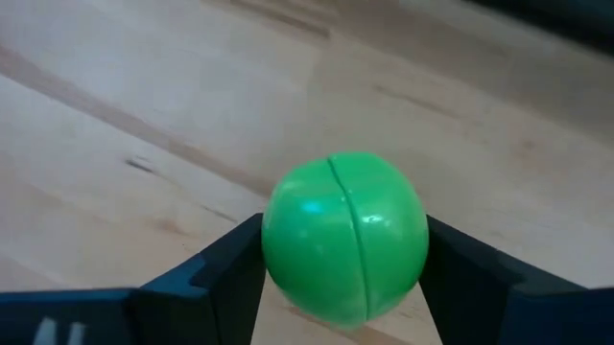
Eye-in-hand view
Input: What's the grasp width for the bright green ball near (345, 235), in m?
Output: approx. 0.046 m
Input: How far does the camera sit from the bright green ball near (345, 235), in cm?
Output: approx. 7.6 cm
